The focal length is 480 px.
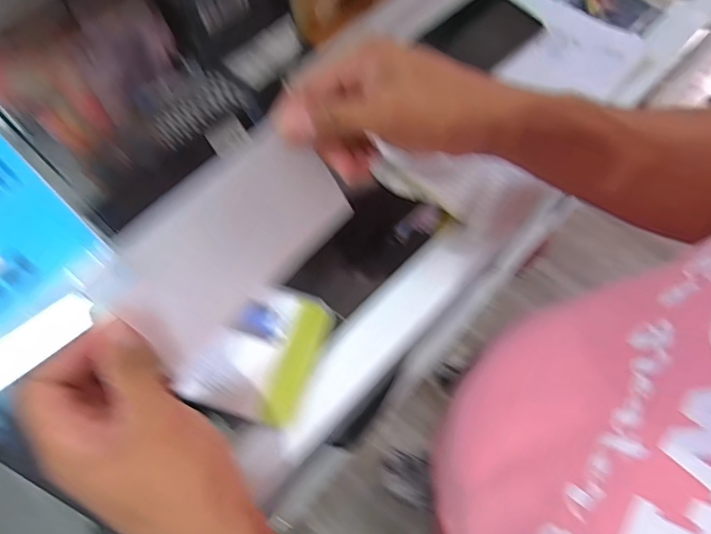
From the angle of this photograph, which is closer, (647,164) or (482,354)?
(647,164)

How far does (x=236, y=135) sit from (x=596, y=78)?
0.348 metres

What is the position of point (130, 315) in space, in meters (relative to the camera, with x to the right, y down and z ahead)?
(-0.118, 0.026, 0.252)

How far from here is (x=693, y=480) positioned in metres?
0.171

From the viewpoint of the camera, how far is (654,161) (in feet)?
1.047

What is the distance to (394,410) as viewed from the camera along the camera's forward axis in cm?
134.3

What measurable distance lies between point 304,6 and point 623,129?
0.896 ft

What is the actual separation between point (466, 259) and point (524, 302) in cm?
118.1

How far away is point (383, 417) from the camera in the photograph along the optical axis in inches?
52.44

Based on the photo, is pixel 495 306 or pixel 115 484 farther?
pixel 495 306

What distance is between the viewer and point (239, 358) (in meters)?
0.330

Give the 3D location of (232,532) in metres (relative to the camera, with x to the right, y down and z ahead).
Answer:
(-0.060, 0.129, 0.234)

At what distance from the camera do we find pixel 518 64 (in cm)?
44.5

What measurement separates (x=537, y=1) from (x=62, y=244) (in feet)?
1.527

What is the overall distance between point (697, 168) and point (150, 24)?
0.391m

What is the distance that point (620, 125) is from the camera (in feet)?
1.008

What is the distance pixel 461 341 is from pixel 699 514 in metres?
1.250

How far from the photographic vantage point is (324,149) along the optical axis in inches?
11.99

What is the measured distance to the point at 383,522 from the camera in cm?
125.0

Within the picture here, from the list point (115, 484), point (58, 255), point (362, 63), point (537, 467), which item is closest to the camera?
point (115, 484)

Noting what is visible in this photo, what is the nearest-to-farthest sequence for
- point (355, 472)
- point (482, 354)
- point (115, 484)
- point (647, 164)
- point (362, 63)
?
point (115, 484), point (362, 63), point (647, 164), point (355, 472), point (482, 354)

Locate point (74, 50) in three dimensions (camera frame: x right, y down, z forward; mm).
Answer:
(-190, -147, 325)

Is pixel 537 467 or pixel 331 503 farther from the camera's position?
pixel 331 503
